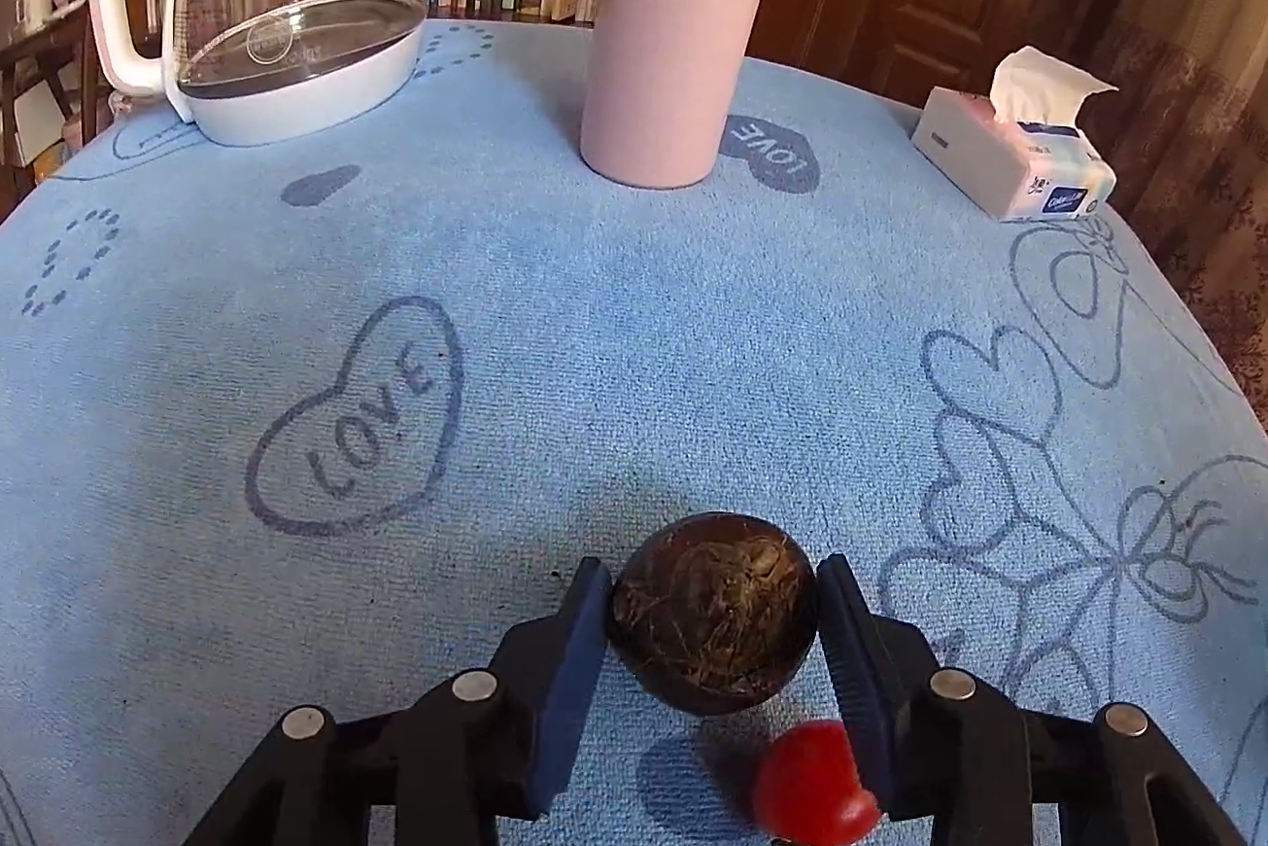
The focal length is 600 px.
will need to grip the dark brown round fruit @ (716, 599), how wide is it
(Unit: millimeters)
38 mm

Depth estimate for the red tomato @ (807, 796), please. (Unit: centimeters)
9.5 cm

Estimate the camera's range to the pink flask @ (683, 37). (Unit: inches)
7.5 in

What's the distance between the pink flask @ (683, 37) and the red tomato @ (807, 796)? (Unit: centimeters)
23.5 cm

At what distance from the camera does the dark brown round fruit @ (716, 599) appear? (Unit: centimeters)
10.5 cm

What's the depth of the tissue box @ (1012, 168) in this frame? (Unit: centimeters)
28.8 cm

